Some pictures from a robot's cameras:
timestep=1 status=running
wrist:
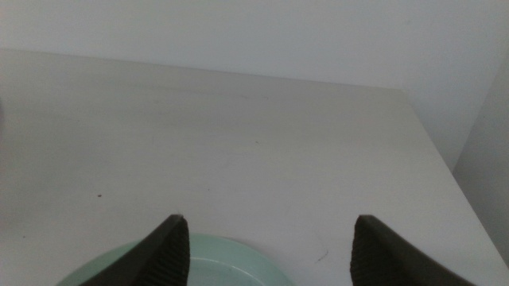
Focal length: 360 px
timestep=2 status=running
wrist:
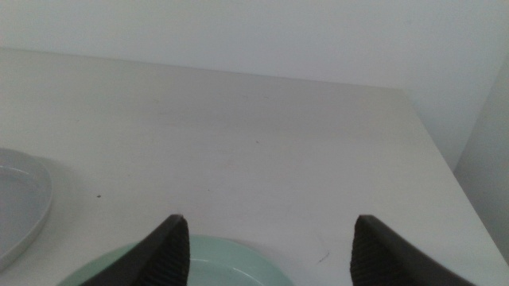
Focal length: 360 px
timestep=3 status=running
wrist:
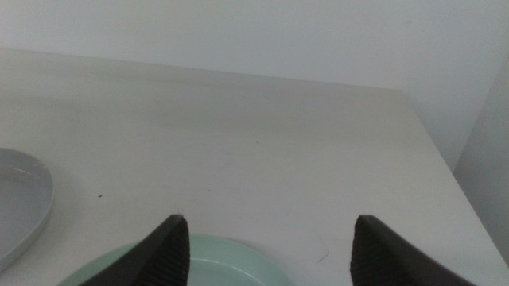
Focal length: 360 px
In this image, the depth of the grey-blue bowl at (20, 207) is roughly 12.8 inches.
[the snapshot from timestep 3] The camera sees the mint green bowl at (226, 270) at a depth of 10.9 inches.
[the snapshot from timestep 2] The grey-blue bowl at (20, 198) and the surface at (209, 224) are 7.0 inches apart.
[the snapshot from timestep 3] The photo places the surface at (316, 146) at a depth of 17.9 inches.
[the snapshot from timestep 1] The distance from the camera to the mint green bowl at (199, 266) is 11.0 inches.
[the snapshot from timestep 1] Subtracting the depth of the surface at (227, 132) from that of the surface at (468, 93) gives 6.0 inches.
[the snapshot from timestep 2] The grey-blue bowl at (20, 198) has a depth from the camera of 13.1 inches.
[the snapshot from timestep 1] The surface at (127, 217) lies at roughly 12.8 inches from the camera.
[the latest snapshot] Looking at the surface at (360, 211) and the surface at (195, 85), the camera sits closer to the surface at (360, 211).
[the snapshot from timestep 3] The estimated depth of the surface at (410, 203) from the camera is 14.8 inches.
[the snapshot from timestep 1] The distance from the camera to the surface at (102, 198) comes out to 13.5 inches.
